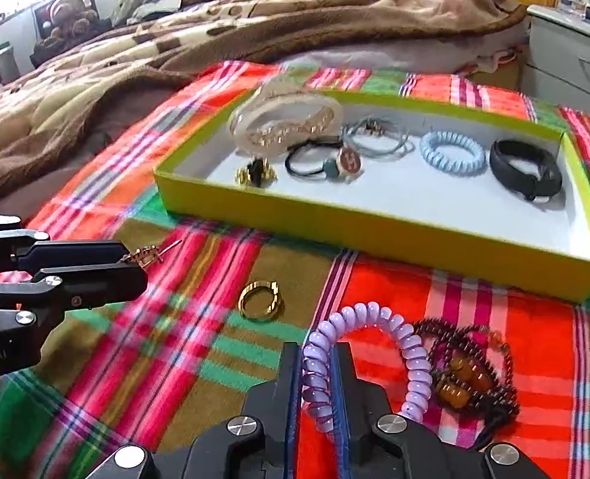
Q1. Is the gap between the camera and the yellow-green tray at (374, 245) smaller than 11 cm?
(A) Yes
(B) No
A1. (B)

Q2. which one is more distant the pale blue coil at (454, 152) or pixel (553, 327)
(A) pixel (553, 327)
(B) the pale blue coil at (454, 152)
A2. (B)

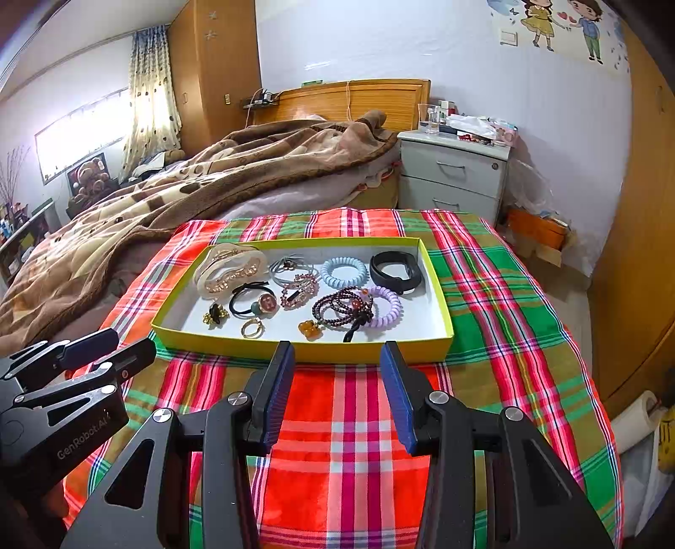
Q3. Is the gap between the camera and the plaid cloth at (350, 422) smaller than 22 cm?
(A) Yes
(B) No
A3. (A)

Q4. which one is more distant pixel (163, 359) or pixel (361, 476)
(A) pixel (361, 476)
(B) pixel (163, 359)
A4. (B)

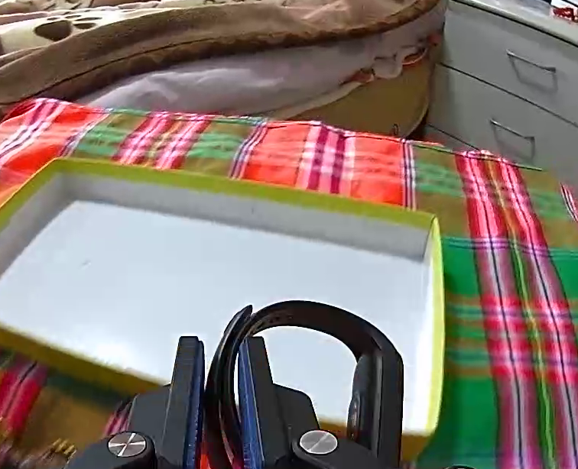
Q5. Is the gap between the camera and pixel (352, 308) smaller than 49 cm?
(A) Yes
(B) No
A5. (A)

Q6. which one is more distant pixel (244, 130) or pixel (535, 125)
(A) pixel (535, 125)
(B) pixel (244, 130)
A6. (A)

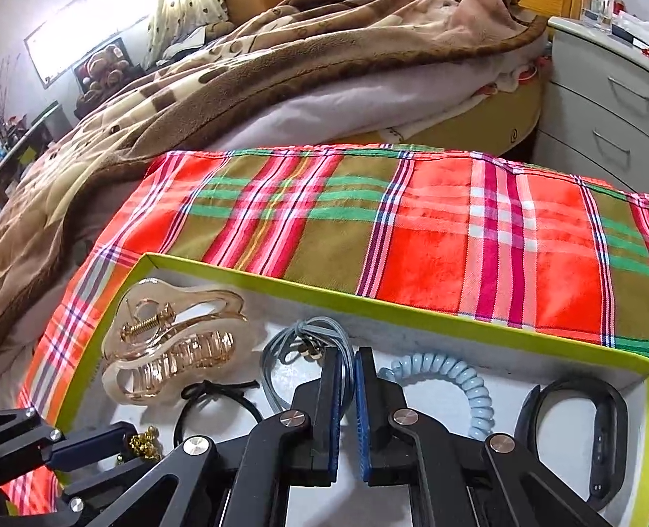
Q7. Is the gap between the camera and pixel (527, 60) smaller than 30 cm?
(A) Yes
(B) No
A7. (B)

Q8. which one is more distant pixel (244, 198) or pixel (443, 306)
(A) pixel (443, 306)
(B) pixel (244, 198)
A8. (B)

